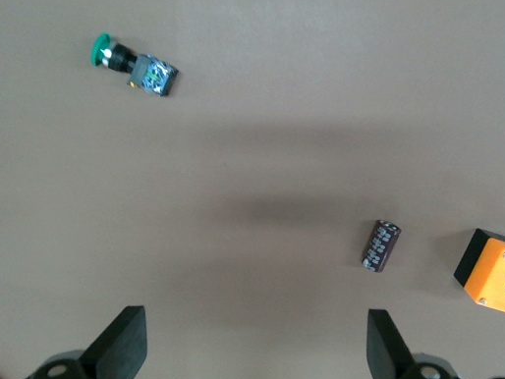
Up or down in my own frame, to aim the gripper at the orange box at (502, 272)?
down
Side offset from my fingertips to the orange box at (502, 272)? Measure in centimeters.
right by 27.2 cm
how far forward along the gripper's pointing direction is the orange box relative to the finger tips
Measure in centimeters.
27.6 cm
